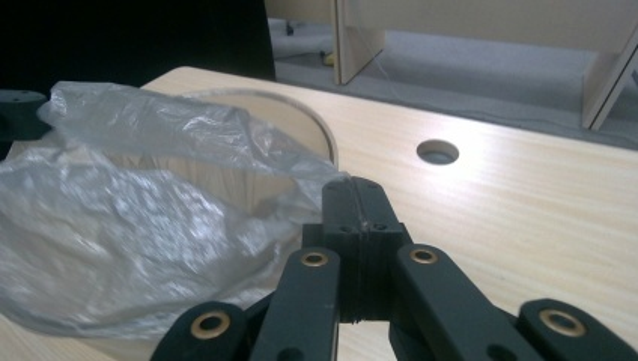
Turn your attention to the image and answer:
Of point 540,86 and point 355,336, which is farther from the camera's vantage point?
point 540,86

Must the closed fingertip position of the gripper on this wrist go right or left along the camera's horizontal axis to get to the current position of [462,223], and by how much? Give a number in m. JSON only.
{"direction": "right", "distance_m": 0.132}

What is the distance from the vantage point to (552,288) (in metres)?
0.262

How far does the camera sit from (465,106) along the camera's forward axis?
5.331 ft

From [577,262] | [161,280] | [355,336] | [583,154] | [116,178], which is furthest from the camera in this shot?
[583,154]

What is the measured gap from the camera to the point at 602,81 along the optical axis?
1308mm

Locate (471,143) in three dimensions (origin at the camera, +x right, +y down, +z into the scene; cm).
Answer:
(19.1, -4.7, 40.3)

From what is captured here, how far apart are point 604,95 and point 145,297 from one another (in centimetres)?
171.3

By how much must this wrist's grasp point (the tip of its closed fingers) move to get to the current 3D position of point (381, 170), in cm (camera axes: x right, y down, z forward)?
(6.6, -2.1, 27.0)

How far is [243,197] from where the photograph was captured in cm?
17.3

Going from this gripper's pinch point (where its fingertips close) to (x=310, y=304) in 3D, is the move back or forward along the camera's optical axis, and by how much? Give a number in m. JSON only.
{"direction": "back", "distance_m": 0.054}

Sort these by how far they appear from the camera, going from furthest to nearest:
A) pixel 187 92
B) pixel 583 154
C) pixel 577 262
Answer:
pixel 187 92, pixel 583 154, pixel 577 262

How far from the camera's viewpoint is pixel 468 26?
135.8cm

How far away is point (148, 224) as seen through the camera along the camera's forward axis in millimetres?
164

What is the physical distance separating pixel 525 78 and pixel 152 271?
2098 mm

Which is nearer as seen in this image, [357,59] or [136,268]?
[136,268]

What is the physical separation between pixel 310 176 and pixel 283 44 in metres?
2.469

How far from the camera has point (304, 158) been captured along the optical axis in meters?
0.177

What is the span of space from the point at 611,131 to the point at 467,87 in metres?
0.652

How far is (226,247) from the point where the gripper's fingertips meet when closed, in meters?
0.077

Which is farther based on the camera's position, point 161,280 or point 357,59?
point 357,59

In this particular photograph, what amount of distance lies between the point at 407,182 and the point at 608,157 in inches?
8.99

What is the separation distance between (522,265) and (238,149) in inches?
10.14

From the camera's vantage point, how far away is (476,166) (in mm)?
373

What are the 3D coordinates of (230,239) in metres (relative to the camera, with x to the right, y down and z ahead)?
(-0.043, 0.029, 0.162)

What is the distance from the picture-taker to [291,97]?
0.530 m

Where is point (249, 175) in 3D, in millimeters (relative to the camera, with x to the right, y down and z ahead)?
(-36, -4, 173)
